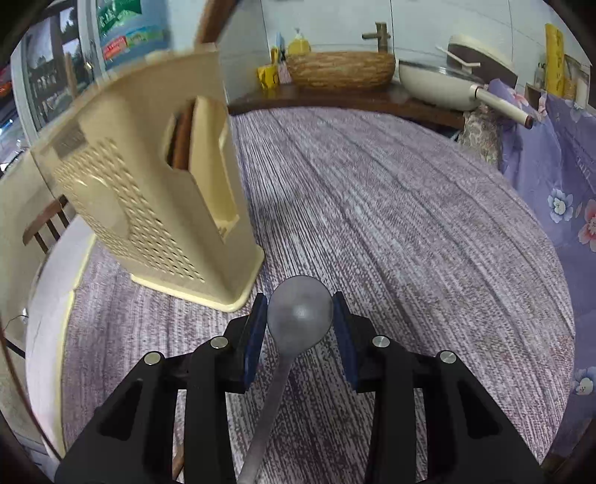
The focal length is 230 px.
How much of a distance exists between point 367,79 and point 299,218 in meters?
0.597

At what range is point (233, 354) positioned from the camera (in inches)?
2.95

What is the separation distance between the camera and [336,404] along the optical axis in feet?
0.342

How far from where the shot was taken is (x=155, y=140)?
0.213ft

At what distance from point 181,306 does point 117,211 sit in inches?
3.70

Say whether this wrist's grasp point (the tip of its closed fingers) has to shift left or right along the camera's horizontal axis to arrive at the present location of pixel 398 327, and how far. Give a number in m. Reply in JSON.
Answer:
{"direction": "right", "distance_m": 0.064}

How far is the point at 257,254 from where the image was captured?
0.178m

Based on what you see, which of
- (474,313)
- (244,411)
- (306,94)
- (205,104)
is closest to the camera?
(205,104)

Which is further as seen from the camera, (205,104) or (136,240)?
(136,240)

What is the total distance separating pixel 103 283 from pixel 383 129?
47.3 centimetres

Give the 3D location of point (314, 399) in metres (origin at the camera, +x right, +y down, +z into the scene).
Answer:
(0.009, 0.091, 0.108)

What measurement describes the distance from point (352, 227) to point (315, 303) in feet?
0.331

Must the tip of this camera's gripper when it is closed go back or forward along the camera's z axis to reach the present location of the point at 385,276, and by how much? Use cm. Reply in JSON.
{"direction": "forward", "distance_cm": 3.1}

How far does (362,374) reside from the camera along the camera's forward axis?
0.215ft

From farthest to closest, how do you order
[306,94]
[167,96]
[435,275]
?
[306,94], [435,275], [167,96]

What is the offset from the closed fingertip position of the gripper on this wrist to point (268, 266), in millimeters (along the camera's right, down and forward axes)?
(-24, -17, 49)

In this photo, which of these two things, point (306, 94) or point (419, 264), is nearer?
point (419, 264)

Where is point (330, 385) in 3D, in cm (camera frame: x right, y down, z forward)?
(1.8, 8.4, 11.3)

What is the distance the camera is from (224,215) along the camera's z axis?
0.428 ft

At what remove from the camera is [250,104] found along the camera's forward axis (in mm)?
648

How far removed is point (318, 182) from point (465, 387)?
23.3 cm

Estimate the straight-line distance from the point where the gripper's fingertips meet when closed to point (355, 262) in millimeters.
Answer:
63

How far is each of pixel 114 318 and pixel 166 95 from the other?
0.639ft

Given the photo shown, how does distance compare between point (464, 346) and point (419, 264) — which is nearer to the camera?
point (464, 346)

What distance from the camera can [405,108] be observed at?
1.631 feet

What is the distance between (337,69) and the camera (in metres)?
0.512

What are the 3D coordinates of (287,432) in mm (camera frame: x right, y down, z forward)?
(-6, 107, 95)
